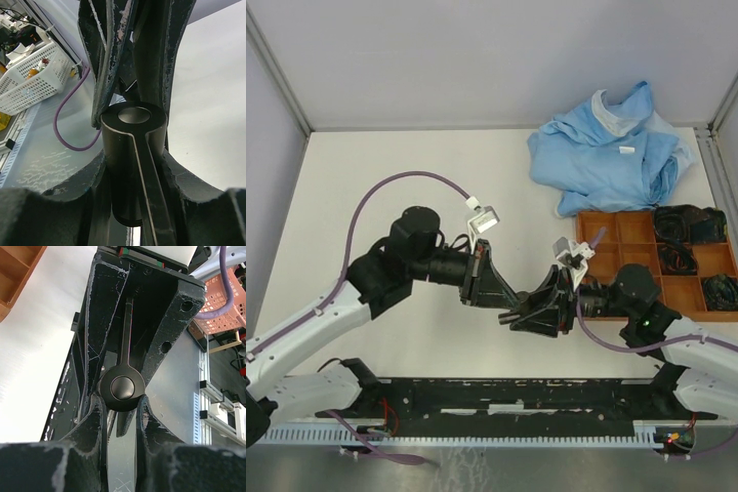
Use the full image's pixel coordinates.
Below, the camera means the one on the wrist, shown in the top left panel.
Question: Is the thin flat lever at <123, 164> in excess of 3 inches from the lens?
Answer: yes

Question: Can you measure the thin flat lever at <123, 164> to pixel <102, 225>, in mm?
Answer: 25

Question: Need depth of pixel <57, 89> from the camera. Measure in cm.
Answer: 76.8

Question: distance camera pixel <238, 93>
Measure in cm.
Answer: 39.6

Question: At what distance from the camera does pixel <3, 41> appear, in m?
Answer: 1.256

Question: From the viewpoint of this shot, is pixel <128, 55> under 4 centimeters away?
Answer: no

